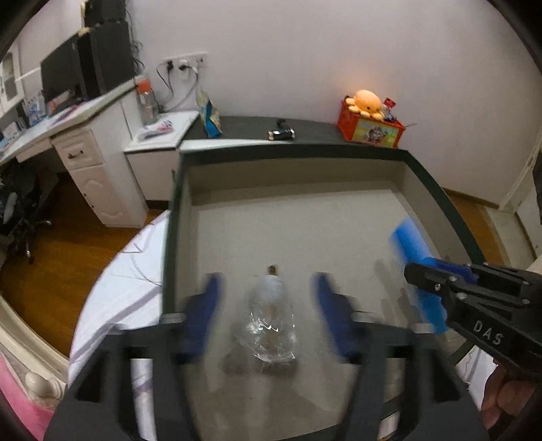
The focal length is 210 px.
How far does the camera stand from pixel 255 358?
127mm

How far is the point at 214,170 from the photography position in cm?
19.9

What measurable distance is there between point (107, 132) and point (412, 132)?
1.73 metres

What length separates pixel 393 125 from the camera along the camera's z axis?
837 mm

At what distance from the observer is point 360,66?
78.9 cm

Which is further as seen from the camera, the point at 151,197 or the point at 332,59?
the point at 151,197

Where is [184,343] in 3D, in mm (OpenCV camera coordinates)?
(-31, 46, 66)

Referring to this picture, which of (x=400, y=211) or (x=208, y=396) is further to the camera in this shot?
(x=400, y=211)

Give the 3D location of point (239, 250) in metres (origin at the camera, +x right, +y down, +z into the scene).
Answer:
(-0.024, 0.024, 0.183)

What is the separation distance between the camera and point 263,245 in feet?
0.61

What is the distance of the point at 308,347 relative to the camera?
13.3cm

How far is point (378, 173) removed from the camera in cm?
23.6

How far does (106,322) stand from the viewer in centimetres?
12.8

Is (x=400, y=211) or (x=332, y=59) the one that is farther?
(x=332, y=59)

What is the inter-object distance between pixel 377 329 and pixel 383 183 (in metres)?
0.23

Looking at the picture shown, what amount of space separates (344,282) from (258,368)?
10.1 cm

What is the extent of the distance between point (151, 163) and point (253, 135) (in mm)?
506
